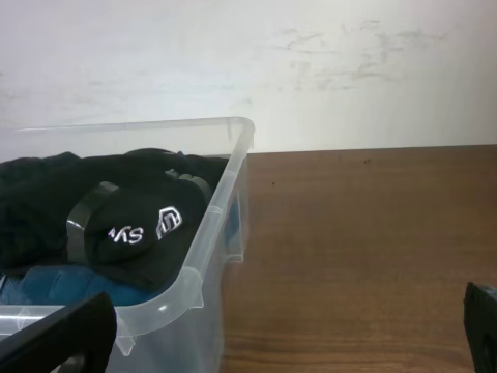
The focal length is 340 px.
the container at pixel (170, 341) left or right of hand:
Left.
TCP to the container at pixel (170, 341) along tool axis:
7.3 centimeters.
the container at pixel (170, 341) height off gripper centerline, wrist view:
Down 9.9 centimeters.
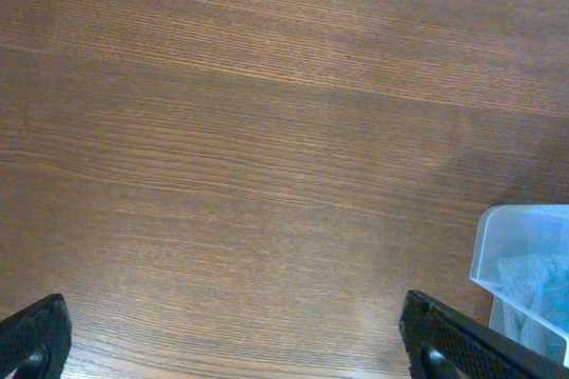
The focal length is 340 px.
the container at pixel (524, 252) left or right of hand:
Right.
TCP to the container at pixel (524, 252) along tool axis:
17.3 centimeters.
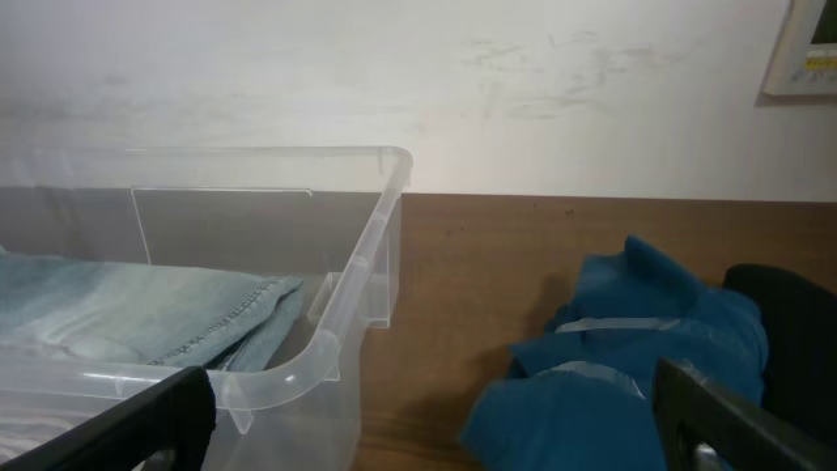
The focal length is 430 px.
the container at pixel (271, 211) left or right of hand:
Left.
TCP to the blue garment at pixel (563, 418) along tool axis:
7.3 centimeters.
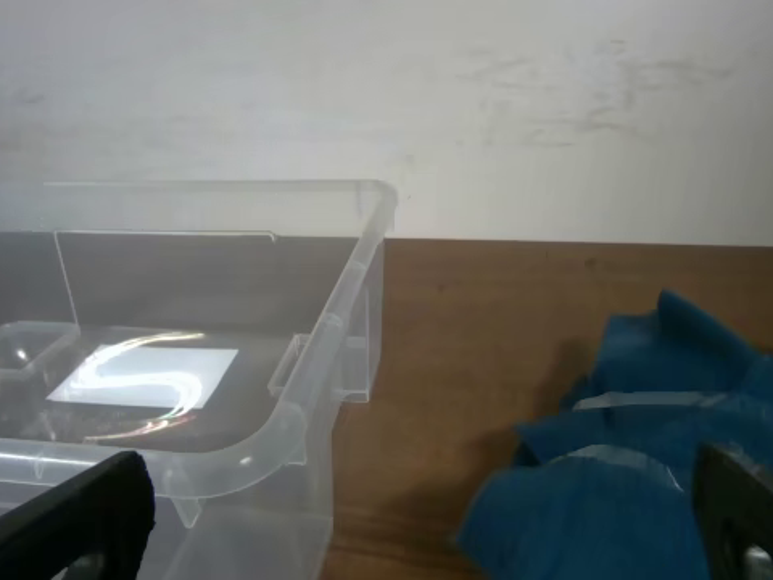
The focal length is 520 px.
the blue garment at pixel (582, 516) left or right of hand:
Right.
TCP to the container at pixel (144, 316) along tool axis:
33.5 centimeters.
